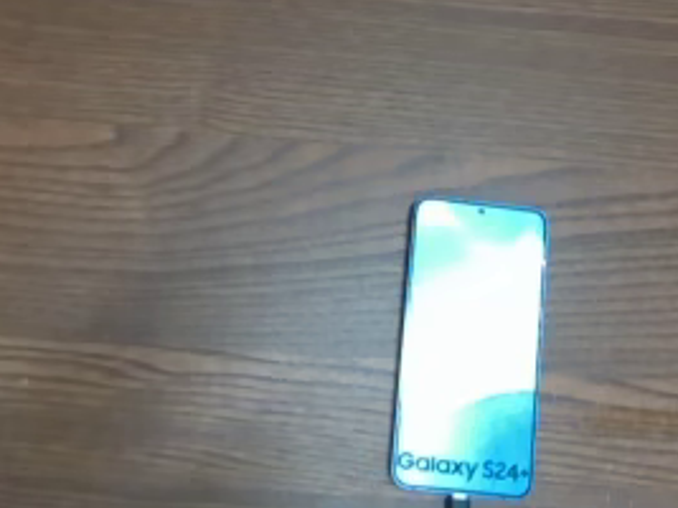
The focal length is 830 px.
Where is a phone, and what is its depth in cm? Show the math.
Position in the image: (478, 242)
Edges: (461, 492), (481, 203)
Size in pixels = √((481 − 461)² + (492 − 203)²) = 290 px
Actual size ≈ 15.6 cm
Distance from the camera = focal length × actual size ÷ size in pixels = 830 × 15.6 ÷ 290 = 44.6 cm
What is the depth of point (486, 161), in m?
0.470
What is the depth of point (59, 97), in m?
0.463
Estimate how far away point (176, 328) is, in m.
0.446
